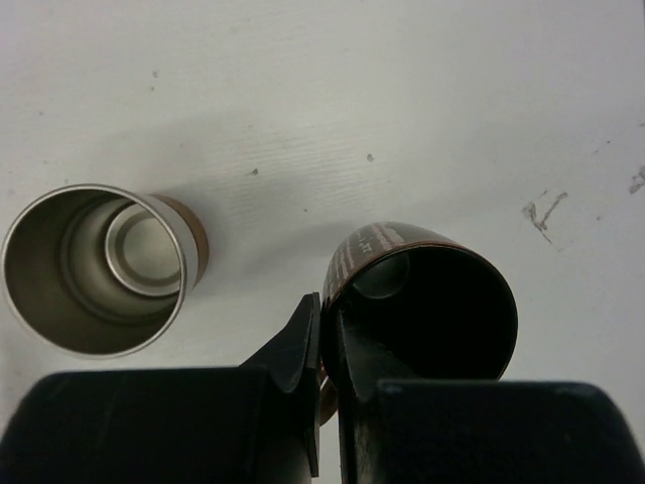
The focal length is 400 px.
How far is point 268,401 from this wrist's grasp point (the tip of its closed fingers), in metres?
0.108

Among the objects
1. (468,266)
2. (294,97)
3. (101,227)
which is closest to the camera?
(468,266)

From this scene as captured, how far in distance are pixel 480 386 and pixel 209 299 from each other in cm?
24.6

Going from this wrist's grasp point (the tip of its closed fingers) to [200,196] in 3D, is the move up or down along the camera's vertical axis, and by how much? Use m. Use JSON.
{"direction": "up", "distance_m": 0.051}

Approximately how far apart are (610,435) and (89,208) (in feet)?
0.720

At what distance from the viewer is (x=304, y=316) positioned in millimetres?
116

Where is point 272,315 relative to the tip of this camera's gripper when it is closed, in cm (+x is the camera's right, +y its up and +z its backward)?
(-3.8, -2.7, -11.7)

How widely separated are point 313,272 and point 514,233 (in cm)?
14.5

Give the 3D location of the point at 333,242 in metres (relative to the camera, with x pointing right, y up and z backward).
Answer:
(0.002, 0.004, -0.265)

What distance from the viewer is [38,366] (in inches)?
9.95

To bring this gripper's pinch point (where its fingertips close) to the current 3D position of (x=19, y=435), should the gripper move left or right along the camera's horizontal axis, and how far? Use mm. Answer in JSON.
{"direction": "left", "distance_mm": 23}

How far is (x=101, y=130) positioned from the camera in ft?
0.784

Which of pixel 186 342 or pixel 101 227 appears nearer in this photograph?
pixel 101 227

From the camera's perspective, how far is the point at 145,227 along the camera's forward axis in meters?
0.250

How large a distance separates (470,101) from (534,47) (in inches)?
2.27

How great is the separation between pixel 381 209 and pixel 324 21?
0.123m

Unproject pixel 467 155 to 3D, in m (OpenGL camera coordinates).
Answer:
(0.093, 0.063, -0.269)

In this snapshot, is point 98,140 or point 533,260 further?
point 533,260

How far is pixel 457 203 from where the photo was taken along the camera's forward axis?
0.893 feet

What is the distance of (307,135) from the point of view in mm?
254

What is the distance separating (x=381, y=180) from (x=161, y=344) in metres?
0.181

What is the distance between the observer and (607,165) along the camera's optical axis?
0.282m

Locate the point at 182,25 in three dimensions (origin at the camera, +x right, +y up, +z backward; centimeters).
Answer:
(-8.9, 13.4, -23.7)

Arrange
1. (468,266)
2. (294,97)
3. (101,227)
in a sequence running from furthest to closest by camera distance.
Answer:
(294,97)
(101,227)
(468,266)

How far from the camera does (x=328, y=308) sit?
12.4cm

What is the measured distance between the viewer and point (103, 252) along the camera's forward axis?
24.2cm
